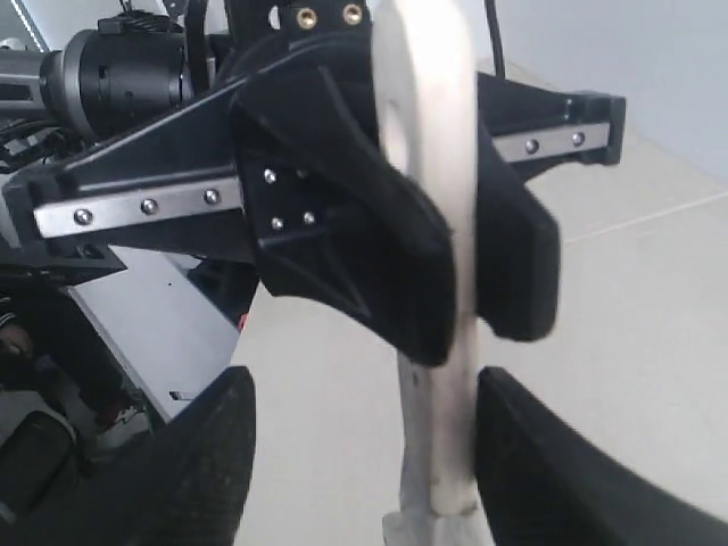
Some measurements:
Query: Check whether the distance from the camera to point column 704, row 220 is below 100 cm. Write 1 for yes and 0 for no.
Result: 1
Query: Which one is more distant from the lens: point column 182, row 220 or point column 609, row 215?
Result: point column 609, row 215
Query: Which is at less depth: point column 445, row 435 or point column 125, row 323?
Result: point column 445, row 435
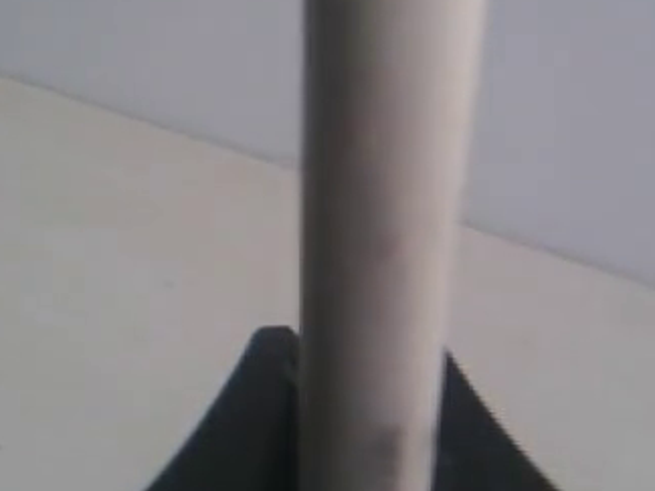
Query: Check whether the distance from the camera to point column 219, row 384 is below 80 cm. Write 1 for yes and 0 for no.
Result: 1
